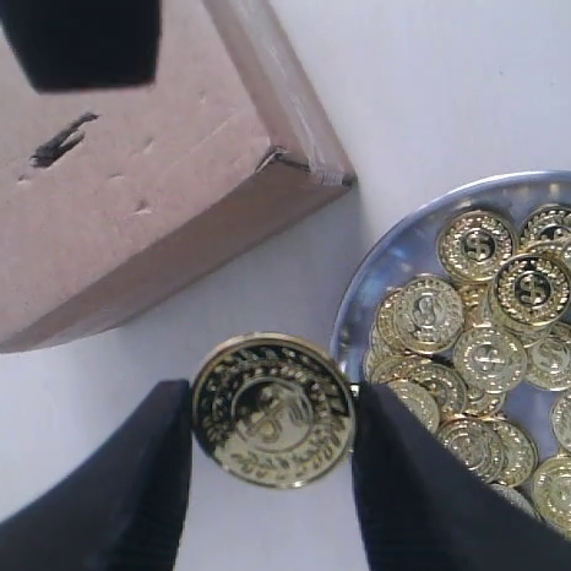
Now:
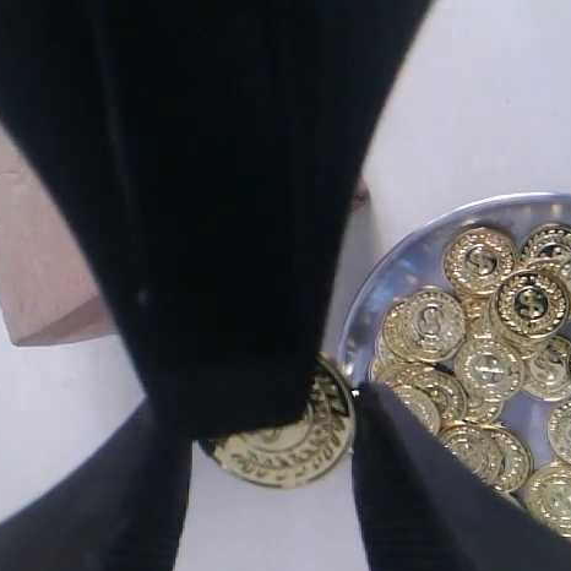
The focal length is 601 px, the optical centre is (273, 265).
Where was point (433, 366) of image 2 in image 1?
[430, 359]
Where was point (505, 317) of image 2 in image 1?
[505, 305]
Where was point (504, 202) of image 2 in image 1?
[500, 183]
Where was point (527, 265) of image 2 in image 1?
[527, 248]
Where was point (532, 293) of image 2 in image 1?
[533, 278]
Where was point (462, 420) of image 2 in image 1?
[462, 414]
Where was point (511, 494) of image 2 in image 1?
[515, 488]
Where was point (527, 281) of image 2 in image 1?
[527, 265]
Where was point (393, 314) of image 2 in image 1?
[387, 304]
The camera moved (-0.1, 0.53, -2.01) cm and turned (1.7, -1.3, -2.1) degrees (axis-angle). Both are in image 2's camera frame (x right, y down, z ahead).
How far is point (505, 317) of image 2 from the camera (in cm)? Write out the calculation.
Match in image 1: (505, 305)
Lens distortion: small
With the camera's turn undone = (505, 305) rotated by (-1.7, 1.3, 2.1) degrees = (519, 332)
Shift in y = 332 - 317 = 15 px
Pixels from centre = 332 - 265 = 67 px
Depth = (focal length * move down - pixels from centre * move ahead) / shift = (601 * 0.53 - 67 * (-2.01)) / 15 = (318.53 - (-134.67)) / 15 = 453.2 / 15 = 30.2 cm
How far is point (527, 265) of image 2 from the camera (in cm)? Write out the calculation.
Match in image 1: (527, 248)
Lens distortion: small
With the camera's turn undone = (527, 248) rotated by (-1.7, 1.3, 2.1) degrees = (543, 275)
Shift in x = 543 - 527 = 16 px
Pixels from centre = 543 - 273 = 270 px
Depth = (focal length * move right - pixels from centre * move ahead) / shift = (601 * (-0.1) - 270 * (-2.01)) / 16 = (-60.1 - (-542.7)) / 16 = 482.6 / 16 = 30.2 cm
